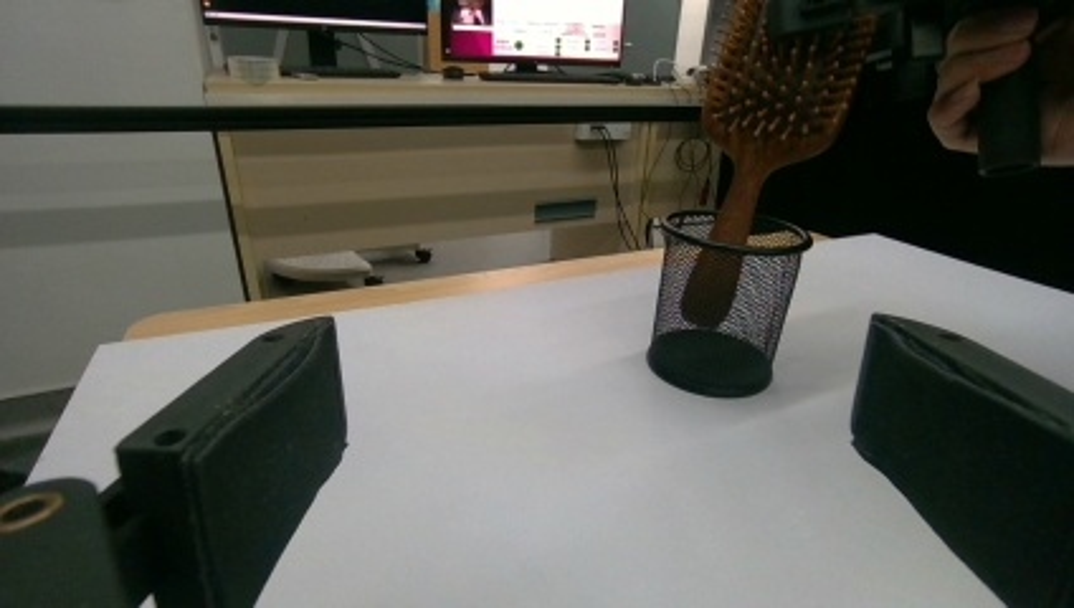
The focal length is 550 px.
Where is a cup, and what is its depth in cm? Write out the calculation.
Pixel: (710, 358)
Opposite edges: (658, 297), (787, 312)
Size in the image = sqrt((787 - 658)^2 + (312 - 297)^2) = 130 px
Actual size ≈ 7.5 cm
Depth = focal length * actual size / size in the image = 550 * 7.5 / 130 = 31.7 cm
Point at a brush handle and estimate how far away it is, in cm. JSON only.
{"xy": [710, 290], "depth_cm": 31.5}
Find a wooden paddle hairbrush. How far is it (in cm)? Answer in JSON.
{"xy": [781, 82], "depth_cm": 31.4}
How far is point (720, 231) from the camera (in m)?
0.348
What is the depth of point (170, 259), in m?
1.218
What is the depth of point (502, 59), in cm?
169.7
